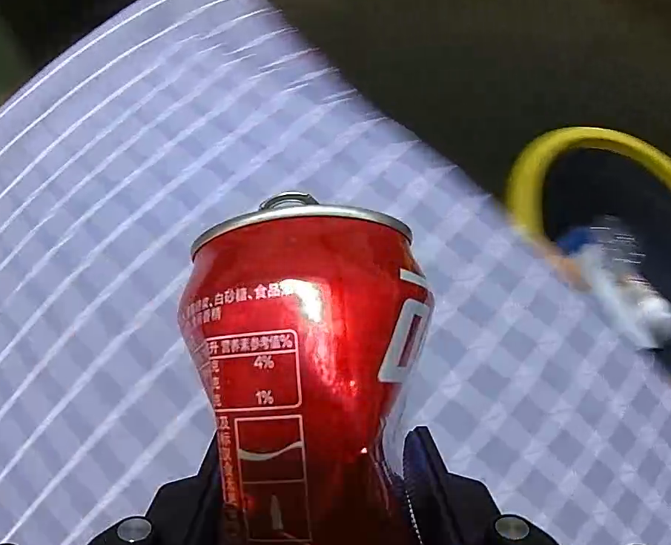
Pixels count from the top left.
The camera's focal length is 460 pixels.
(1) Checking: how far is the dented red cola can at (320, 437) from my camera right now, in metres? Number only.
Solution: 0.081
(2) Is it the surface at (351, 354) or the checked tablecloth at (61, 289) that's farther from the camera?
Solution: checked tablecloth at (61, 289)
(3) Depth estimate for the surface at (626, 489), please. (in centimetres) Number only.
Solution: 19.5
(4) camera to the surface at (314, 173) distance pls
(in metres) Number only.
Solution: 0.272
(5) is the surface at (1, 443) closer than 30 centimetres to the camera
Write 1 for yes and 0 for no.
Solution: 1
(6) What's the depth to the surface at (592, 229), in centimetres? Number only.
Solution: 38.8
